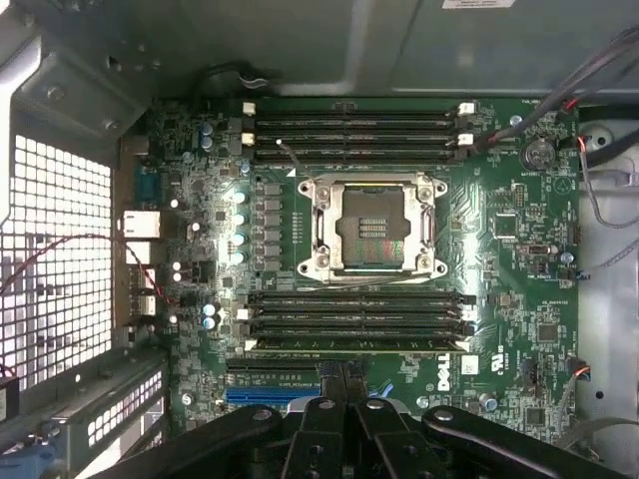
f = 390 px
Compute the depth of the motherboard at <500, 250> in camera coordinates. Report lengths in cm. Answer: 27.2
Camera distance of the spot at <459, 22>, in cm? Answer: 18.4
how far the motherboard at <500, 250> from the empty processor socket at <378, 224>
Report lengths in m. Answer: 0.087
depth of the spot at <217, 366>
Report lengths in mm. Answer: 276
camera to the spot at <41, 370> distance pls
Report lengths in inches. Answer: 7.1
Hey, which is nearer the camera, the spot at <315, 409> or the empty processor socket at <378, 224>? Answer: spot at <315, 409>
